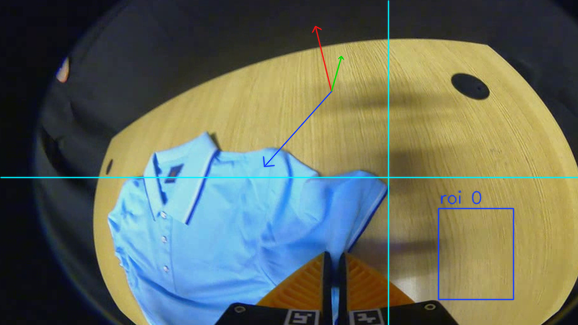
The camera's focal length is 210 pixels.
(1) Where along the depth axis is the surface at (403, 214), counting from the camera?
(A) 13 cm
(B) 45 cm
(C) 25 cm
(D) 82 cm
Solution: (A)
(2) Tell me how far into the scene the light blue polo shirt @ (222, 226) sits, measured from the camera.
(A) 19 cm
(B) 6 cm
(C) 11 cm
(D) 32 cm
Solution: (A)
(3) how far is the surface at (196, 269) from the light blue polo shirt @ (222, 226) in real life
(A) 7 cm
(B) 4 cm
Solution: (A)
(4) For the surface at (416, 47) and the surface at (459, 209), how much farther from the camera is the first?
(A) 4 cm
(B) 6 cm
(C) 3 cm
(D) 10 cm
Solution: (D)
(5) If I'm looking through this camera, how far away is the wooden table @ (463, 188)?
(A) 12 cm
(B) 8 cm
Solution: (A)
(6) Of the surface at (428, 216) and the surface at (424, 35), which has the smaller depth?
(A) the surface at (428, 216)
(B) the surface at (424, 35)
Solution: (A)
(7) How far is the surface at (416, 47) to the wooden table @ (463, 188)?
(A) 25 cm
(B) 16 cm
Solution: (A)
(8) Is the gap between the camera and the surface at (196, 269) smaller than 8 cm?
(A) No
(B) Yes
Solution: (A)
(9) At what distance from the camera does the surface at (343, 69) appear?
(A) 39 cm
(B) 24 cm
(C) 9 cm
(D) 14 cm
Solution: (B)
